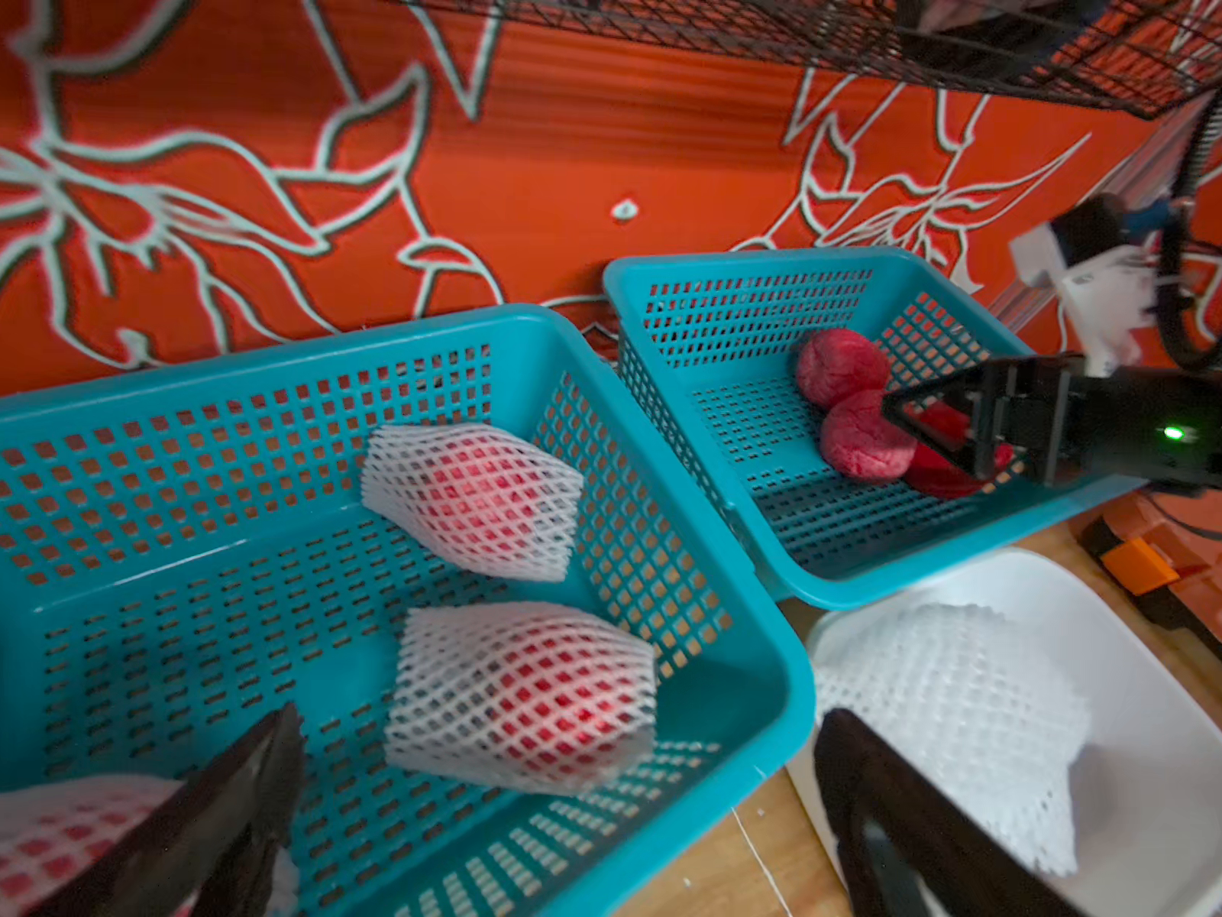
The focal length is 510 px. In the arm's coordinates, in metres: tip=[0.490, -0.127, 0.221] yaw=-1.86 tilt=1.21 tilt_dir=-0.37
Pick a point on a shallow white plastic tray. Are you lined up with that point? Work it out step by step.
Shallow white plastic tray: at (1168, 807)
Where the gripper would land if lowered vertically: (488, 852)
Error right in the picture ≈ 0.397 m
Error up in the picture ≈ 0.024 m
Picture right, in the arm's axes = (cos(yaw), sin(yaw)) = (cos(-1.86), sin(-1.86)) = (-0.285, -0.958)
Picture up, in the arm's axes = (-sin(yaw), cos(yaw)) = (0.958, -0.285)
Move = error right · picture right + error up · picture up = 0.397 · (-0.285, -0.958) + 0.024 · (0.958, -0.285) = (-0.090, -0.387) m
Target = tip + move = (0.490, -0.127) + (-0.090, -0.387) = (0.400, -0.514) m
Length of the move = √((-0.090)² + (-0.387)²) = 0.397 m
Lined up (within 0.02 m)? 0.397 ≥ 0.02, so no
